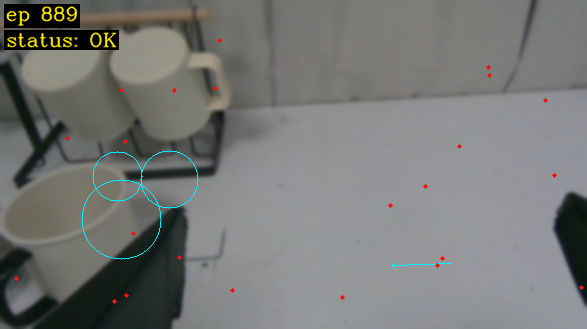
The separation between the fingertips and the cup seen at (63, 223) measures 0.39 m.
